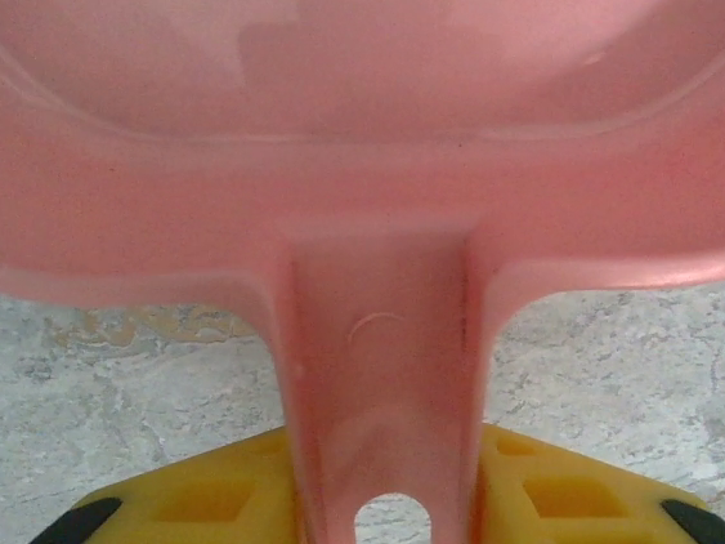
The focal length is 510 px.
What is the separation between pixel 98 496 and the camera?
0.212ft

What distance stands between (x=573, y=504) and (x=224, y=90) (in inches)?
3.12

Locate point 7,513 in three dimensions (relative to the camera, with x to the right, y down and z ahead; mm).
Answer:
(-99, 67, 145)

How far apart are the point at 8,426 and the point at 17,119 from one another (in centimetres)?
8.4

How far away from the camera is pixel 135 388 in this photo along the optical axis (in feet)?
0.380

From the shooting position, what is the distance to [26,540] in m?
0.153

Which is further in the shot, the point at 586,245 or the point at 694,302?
the point at 694,302

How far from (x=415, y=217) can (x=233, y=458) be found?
0.043m

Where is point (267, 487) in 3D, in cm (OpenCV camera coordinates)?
(-1.2, 2.8, 6.7)

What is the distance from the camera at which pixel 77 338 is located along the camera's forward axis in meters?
0.108

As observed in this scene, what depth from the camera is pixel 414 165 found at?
8.0 cm

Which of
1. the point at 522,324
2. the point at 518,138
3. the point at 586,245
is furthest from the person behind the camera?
the point at 522,324

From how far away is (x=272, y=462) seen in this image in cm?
7.3

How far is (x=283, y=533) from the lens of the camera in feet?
0.218

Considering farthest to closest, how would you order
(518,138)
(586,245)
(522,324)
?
(522,324) > (518,138) > (586,245)

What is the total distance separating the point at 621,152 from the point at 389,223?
0.039 meters

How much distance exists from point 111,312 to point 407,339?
0.217 ft

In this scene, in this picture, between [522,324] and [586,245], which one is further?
[522,324]

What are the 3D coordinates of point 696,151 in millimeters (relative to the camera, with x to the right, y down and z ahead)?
(49, -18, 71)

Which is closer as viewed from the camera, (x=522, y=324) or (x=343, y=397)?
(x=343, y=397)

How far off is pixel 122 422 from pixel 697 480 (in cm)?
14.6

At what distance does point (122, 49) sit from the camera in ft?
0.253

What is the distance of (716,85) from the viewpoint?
0.074 meters
